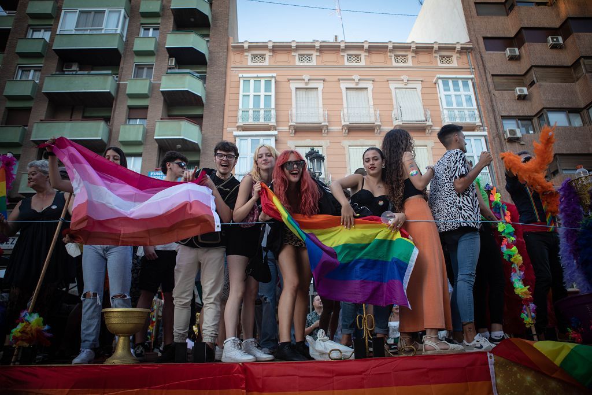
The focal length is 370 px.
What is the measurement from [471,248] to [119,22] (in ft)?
68.7

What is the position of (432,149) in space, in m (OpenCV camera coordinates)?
(6.40, -2.25, 17.48)

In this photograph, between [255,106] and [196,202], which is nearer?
[196,202]

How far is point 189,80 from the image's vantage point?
17.6m

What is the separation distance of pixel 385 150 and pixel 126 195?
283 cm

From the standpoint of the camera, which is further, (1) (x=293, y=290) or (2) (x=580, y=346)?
(1) (x=293, y=290)

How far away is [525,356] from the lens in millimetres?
2725

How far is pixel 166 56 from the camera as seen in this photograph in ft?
62.1

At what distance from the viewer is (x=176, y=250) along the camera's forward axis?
4605 millimetres

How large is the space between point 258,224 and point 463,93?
17.8 metres

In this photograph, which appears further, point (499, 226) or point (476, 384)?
point (499, 226)

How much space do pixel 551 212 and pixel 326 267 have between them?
10.6ft

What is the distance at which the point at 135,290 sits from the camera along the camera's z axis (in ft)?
15.4

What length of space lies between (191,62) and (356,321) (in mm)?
18592

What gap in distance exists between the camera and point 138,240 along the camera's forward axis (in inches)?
149

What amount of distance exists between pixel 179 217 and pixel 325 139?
565 inches

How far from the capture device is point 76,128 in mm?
16875

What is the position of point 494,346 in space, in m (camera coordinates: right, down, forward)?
(1.69, 1.27, 3.19)

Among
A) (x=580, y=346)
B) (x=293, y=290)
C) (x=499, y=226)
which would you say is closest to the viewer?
(x=580, y=346)

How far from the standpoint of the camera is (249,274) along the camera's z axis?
385 centimetres

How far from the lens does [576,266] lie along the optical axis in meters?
4.05

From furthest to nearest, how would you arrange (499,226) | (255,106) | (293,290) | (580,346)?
(255,106) → (499,226) → (293,290) → (580,346)

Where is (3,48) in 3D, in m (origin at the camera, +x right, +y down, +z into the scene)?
(-15.68, -7.99, 20.00)
